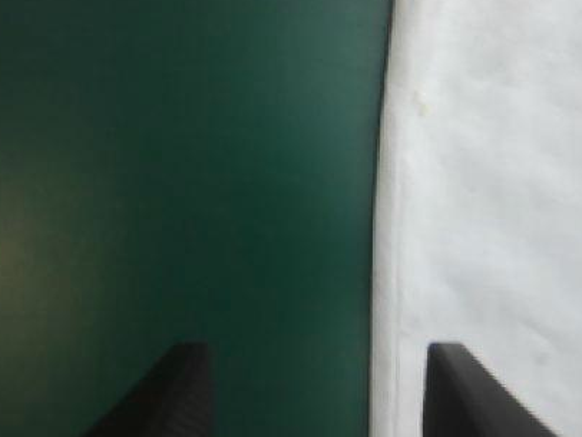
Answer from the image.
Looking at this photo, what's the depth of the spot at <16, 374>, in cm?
Around 25 centimeters

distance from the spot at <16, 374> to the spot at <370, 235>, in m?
Around 0.13 meters

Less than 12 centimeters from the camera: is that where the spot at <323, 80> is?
No

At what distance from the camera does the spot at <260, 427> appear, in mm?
Around 247 millimeters

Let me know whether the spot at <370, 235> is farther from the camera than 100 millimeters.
Yes

